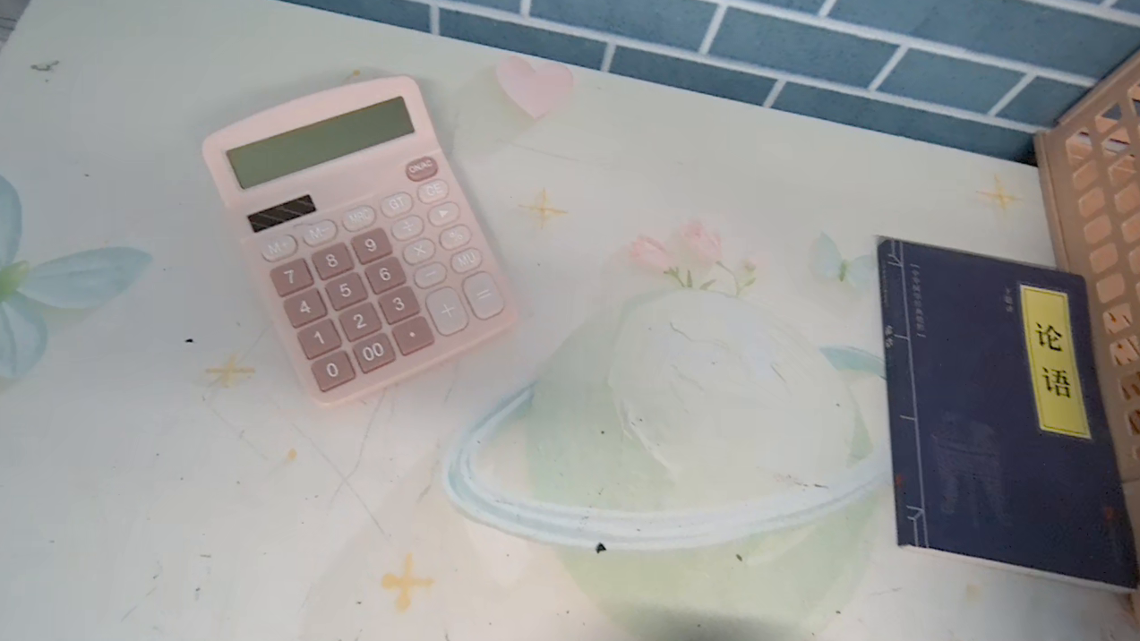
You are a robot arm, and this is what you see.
Question: how wide the pink calculator is? Reply in plain English.
Answer: The pink calculator: about 11.5 centimetres.

